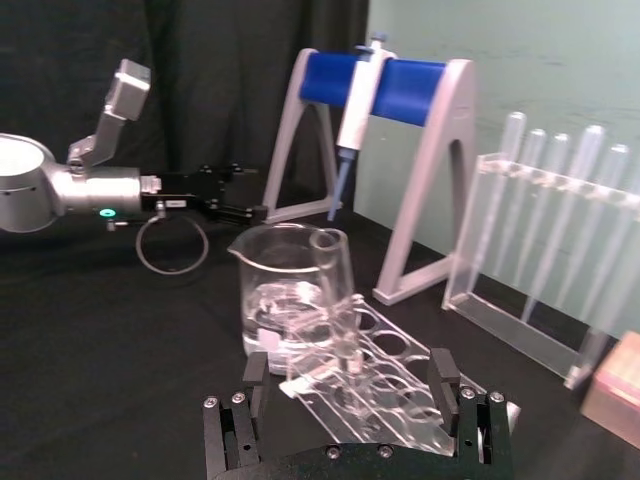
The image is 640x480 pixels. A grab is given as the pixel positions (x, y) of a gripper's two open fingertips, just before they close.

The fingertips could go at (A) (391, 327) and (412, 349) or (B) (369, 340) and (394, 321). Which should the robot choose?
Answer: B

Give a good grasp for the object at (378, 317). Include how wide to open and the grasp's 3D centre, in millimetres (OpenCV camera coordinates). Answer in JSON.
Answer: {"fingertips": [[388, 341], [404, 328]], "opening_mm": 30, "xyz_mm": [83, 101, 422]}

